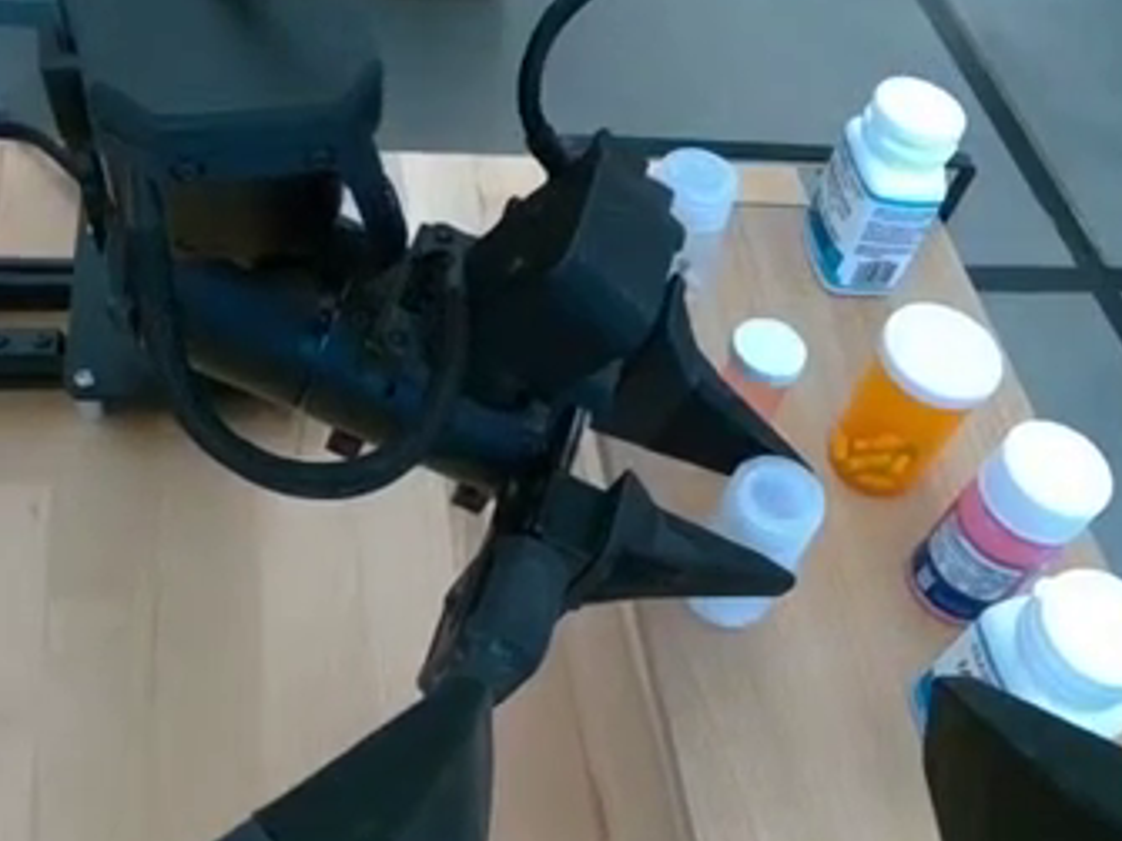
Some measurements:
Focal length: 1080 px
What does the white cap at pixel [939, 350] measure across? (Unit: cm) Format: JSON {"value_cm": 4.4}
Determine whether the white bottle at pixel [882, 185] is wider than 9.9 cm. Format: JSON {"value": false}
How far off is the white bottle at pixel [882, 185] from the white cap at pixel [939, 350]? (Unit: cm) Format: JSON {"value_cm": 9.6}
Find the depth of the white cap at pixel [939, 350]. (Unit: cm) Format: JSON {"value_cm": 38.5}
